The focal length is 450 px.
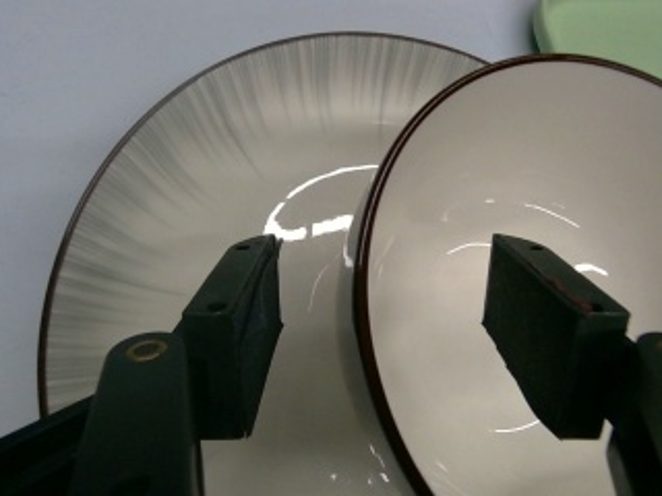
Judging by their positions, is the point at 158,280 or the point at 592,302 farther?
the point at 158,280

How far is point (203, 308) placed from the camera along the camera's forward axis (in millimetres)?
71

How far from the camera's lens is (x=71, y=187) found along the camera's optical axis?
0.468 feet

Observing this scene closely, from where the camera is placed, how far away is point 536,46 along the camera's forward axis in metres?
0.199

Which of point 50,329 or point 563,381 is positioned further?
point 50,329

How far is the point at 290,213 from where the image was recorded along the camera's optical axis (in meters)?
0.150

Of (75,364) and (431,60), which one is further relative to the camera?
(431,60)

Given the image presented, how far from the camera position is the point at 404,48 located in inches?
5.84

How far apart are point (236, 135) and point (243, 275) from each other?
0.075 metres

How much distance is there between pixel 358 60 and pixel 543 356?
0.111m

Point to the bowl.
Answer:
(569, 253)

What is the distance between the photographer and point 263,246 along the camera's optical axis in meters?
0.094

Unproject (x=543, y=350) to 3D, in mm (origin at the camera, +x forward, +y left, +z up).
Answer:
(79, -38, -18)

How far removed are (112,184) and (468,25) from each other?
0.161m

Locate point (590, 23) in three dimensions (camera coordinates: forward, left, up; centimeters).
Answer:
(20.8, -12.3, 10.6)

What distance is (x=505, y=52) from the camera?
0.194m

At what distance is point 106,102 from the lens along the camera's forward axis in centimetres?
15.2

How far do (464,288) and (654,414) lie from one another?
85mm
